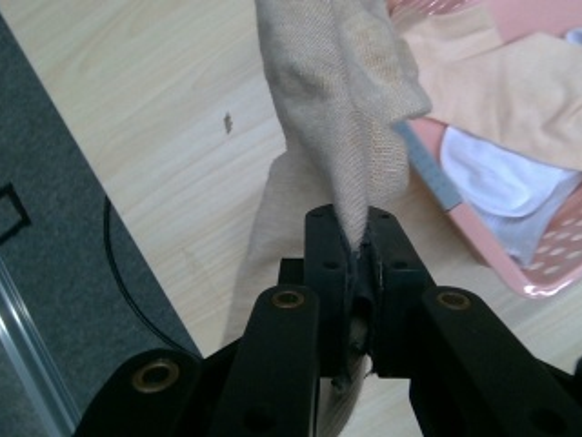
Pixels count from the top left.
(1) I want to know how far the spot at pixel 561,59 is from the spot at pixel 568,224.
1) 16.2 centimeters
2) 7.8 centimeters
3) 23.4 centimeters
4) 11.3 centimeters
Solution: 4)
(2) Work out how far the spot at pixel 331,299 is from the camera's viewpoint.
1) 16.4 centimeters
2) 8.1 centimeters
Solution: 2)
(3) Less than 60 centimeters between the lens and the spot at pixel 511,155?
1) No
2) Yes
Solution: 2)
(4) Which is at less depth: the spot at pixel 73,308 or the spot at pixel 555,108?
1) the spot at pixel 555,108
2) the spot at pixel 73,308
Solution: 1)
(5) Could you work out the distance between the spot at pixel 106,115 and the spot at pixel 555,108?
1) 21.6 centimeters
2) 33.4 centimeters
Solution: 2)
